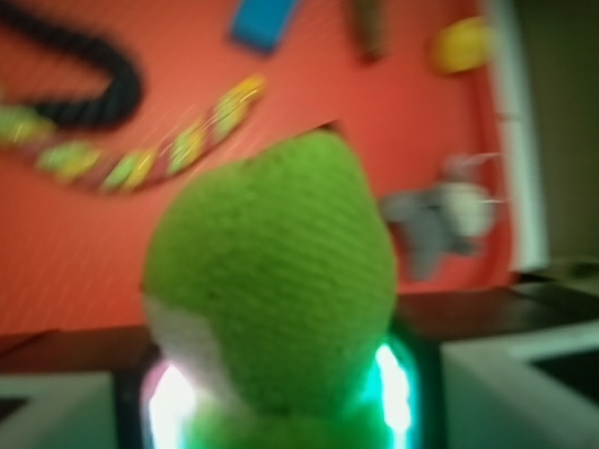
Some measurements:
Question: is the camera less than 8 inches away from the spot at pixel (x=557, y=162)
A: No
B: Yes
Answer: A

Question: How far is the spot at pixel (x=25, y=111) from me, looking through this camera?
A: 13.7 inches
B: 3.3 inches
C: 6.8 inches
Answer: C

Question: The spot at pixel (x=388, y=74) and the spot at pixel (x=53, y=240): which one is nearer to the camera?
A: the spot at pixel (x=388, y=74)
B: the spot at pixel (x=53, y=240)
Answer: B

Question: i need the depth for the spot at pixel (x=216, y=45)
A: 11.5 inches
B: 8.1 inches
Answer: B

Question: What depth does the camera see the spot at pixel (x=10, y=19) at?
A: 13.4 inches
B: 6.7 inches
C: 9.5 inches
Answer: B

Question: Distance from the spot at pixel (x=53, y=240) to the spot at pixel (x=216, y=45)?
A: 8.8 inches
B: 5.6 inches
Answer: B

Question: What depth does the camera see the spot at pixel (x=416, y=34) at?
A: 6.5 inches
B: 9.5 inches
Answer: B

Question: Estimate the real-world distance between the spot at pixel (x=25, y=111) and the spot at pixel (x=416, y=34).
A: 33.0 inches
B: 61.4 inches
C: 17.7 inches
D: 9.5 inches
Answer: D

